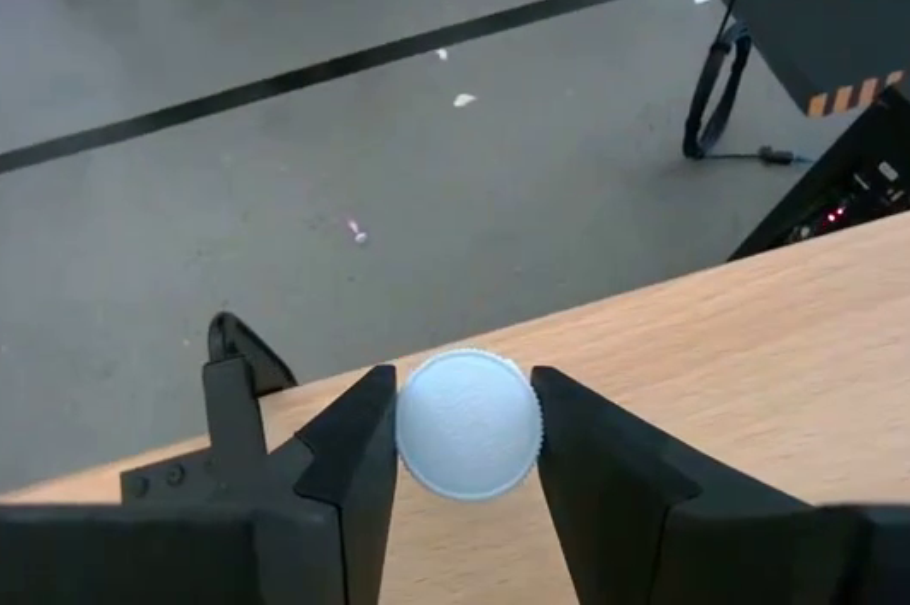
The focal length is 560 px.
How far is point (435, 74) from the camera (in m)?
1.539
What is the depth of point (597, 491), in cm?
7.6
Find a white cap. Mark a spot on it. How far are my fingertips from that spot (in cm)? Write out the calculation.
Where the fingertips would meet: pixel (468, 399), depth ≈ 11.0 cm
White cap: pixel (467, 400), depth ≈ 9.9 cm
Forward = object depth − fingertip depth = 9.9 − 11.0 = -1.1 cm
Right of the fingertips ≈ -0.1 cm
Down from the fingertips ≈ -0.2 cm
Straight-line distance = √(forward² + right² + down²) = √((-1.1)² + (-0.1)² + (-0.2)²) = 1.1 cm
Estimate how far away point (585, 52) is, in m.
1.508
